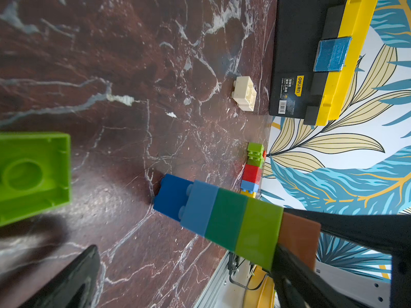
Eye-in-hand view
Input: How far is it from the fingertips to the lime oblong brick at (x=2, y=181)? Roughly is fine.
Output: Around 9 cm, I'd say.
